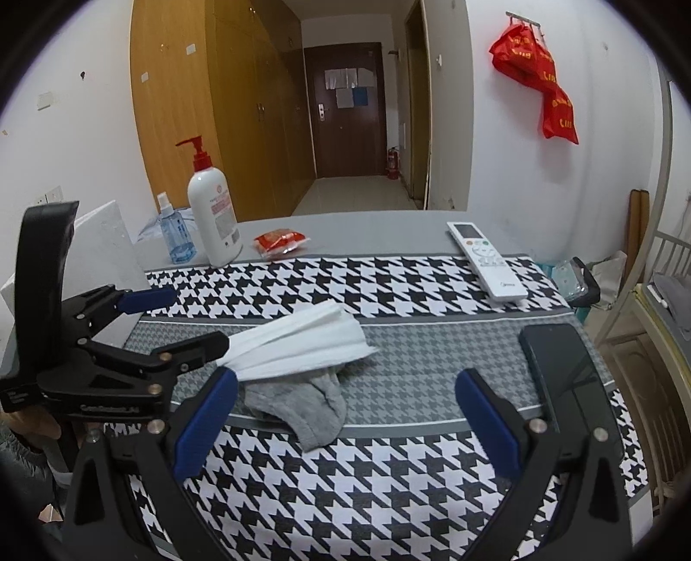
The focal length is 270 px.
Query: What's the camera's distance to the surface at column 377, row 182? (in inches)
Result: 127.8 in.
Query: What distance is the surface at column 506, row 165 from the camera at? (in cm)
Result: 99.2 cm.
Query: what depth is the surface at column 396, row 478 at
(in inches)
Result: 5.5 in.
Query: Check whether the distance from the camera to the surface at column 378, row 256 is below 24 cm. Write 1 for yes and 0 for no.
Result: 0
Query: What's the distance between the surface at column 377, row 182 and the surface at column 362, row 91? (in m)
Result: 1.343 m.
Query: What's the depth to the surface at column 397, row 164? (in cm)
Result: 323.2 cm.
